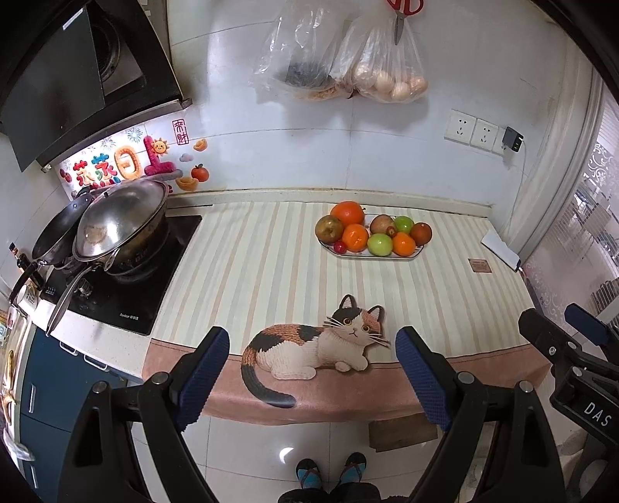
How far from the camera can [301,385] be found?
0.369 meters

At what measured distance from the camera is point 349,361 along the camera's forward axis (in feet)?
1.300

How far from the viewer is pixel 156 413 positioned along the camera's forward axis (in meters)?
0.055

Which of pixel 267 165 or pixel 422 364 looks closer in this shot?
pixel 422 364

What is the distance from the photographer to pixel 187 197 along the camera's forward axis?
686mm

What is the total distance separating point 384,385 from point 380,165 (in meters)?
0.550

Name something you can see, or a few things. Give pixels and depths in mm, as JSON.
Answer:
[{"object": "striped cloth", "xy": [270, 271], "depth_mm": 533}, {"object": "lidded wok", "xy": [119, 228], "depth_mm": 394}, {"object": "large orange", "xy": [347, 213], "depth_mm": 552}, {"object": "oval plate", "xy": [390, 257], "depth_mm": 533}, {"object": "brownish pear", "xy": [329, 228], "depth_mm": 523}, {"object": "printed cat", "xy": [317, 344], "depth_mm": 421}]

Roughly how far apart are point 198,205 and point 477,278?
0.862 metres

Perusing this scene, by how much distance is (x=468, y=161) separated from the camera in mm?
554

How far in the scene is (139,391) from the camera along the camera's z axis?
0.062 meters

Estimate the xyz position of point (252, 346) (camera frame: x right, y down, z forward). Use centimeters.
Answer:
(-11.0, 15.4, 41.7)

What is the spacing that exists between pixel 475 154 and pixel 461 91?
8.03 inches

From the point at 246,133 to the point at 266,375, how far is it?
1.867 feet

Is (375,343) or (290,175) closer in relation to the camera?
(375,343)

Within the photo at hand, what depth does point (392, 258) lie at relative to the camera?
1.762ft

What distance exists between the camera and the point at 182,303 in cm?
47.3

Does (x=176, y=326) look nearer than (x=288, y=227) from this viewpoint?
Yes

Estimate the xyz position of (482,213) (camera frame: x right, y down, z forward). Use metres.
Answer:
(0.610, -0.178, 0.679)
